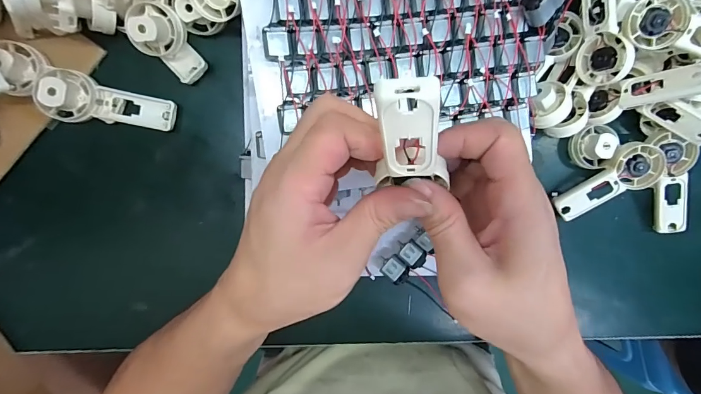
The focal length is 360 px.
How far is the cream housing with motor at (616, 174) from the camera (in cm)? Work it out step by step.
Endpoints: (553, 201), (665, 155)
Physical size: about 10.6 cm
Size in pixels = sqrt((665 - 553)^2 + (201 - 155)^2) = 121 px
Depth = focal length * physical size / size in pixels = 360 * 10.6 / 121 = 31.5 cm
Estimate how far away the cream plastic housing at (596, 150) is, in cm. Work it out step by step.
Endpoints: (567, 144), (619, 144)
Physical size: about 4.6 cm
Size in pixels = 619 - 567 = 52 px
Depth = focal length * physical size / size in pixels = 360 * 4.6 / 52 = 31.8 cm
